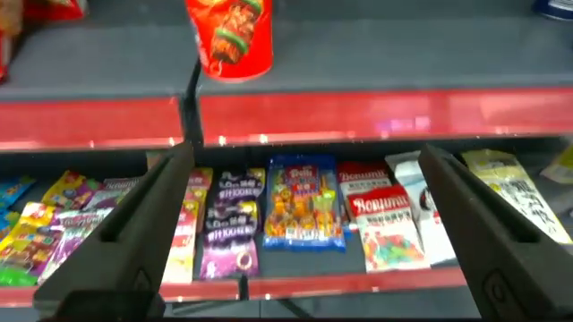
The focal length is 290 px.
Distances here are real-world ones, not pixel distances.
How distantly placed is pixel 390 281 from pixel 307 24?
0.477m

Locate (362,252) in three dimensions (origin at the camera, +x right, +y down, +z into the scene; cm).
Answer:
(14.5, 16.9, 57.0)

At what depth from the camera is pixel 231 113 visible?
0.242 meters

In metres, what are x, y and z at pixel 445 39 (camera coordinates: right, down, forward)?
(0.165, -0.132, 0.304)

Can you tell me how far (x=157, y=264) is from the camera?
8.8cm

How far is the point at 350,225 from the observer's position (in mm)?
596

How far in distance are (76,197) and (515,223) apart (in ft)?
2.589

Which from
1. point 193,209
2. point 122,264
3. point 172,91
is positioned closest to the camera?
point 122,264

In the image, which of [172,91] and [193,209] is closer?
[172,91]

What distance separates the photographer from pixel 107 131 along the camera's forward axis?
24.8 cm

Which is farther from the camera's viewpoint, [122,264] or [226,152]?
[226,152]

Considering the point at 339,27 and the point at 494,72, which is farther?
the point at 339,27

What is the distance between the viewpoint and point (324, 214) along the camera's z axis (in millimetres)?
592

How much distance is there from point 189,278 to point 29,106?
15.46 inches

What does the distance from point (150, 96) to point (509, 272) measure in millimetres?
251

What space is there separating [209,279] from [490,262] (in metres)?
0.522

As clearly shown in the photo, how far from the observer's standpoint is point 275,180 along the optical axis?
638mm

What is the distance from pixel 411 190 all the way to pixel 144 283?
0.617 metres

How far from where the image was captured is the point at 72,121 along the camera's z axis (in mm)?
245

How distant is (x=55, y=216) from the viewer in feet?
2.068

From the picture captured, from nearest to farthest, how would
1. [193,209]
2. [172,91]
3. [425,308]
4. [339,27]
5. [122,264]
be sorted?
[122,264], [172,91], [339,27], [193,209], [425,308]

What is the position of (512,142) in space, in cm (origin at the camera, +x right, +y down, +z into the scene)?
(56.5, -5.8, 73.2)

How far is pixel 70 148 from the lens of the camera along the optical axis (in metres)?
0.253
